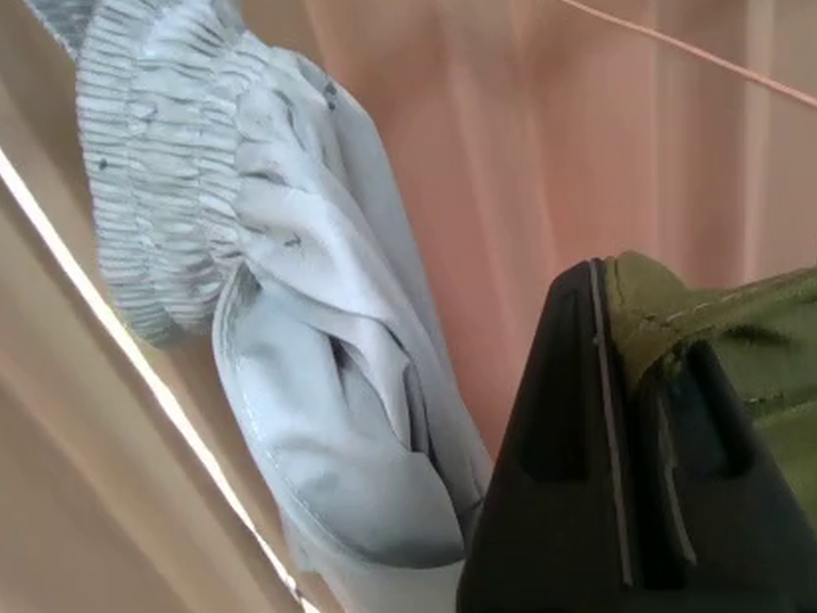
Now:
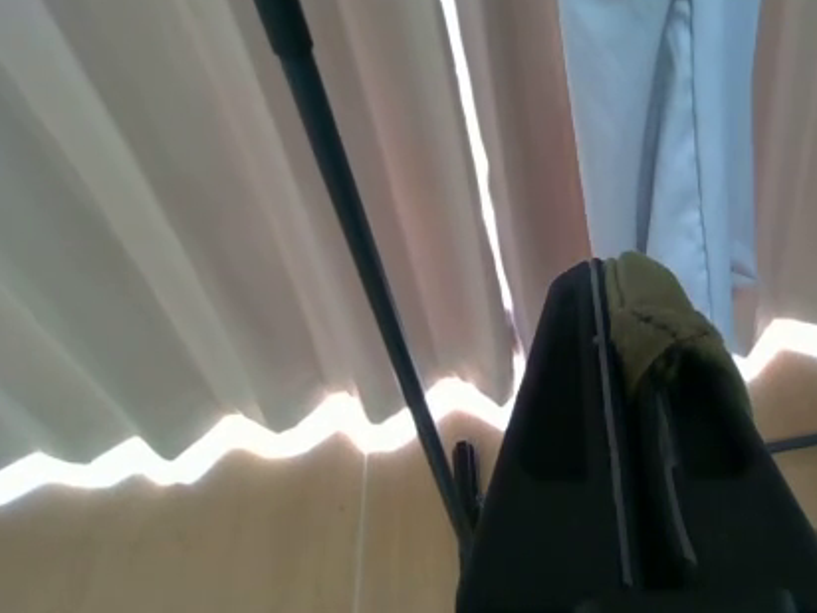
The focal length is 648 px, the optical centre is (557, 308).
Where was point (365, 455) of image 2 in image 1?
out of view
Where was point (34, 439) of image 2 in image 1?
out of view
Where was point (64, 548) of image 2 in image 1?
out of view
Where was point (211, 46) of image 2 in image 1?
out of view
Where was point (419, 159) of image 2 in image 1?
[123, 479]
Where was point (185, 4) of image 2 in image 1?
out of view
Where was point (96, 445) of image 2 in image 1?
out of view
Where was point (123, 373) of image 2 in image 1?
out of view
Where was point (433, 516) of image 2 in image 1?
out of view
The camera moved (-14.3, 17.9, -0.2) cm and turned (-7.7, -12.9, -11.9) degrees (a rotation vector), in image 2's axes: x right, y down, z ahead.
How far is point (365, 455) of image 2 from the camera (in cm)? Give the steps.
Same point in image 1: out of view, so can't triangulate
Depth ≈ 106.0 cm
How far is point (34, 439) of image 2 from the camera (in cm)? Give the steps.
Same point in image 1: out of view, so can't triangulate
Depth ≈ 97.3 cm
